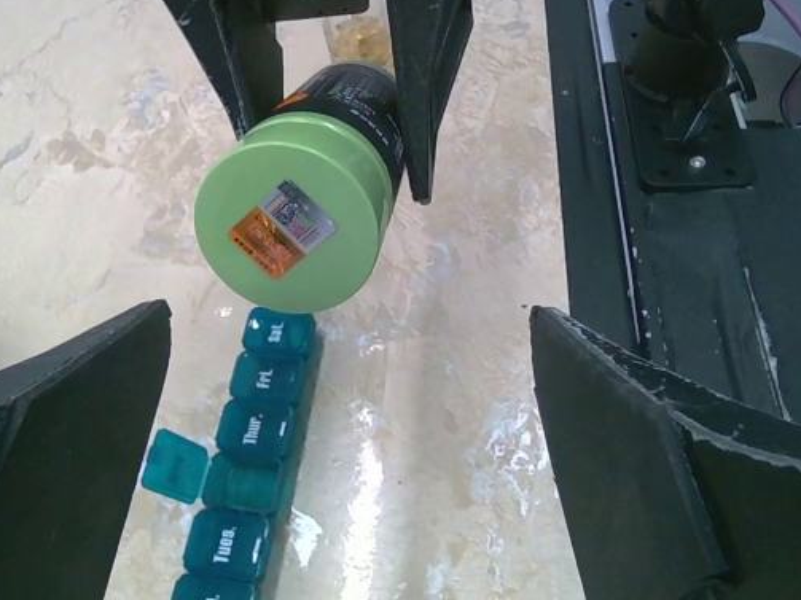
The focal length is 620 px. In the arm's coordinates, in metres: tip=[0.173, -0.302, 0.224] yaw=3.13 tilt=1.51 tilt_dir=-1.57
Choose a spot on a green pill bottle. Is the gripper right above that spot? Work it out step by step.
Green pill bottle: pixel (296, 206)
Going straight down, the gripper lands at: (437, 524)
Offset right in the picture: about -0.011 m
Offset up in the picture: about 0.028 m
Picture right, in the arm's axes = (cos(yaw), sin(yaw)) = (cos(3.13), sin(3.13)) = (-1.000, 0.012)
Picture up, in the arm's axes = (-sin(yaw), cos(yaw)) = (-0.012, -1.000)
Move = offset right * picture right + offset up * picture up = -0.011 * (-1.000, 0.012) + 0.028 * (-0.012, -1.000) = (0.011, -0.028) m
New position = tip + move = (0.173, -0.302) + (0.011, -0.028) = (0.184, -0.330) m
Length of the move = sqrt(0.011^2 + (-0.028)^2) = 0.030 m
Lined up (within 0.02 m)? 0.030 >= 0.02, so no
